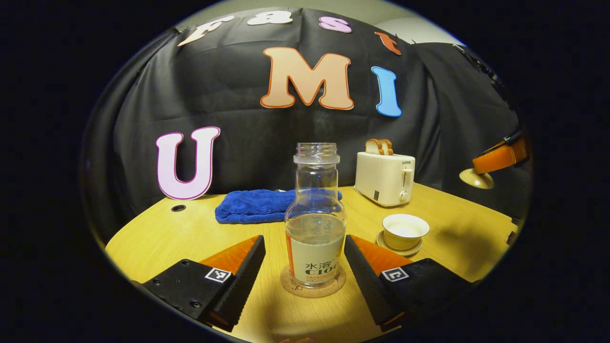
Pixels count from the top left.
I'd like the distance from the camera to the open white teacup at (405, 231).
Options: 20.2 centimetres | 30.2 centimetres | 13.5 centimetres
20.2 centimetres
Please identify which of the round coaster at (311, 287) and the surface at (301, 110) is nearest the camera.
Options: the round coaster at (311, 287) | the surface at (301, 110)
the round coaster at (311, 287)
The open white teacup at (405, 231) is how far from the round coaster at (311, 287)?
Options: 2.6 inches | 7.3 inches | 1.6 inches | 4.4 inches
7.3 inches
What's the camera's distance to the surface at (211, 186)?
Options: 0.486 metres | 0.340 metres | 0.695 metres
0.486 metres
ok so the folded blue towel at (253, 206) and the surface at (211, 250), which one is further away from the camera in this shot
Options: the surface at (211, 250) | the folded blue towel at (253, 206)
the folded blue towel at (253, 206)
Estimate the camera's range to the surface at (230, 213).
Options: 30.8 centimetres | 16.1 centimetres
30.8 centimetres
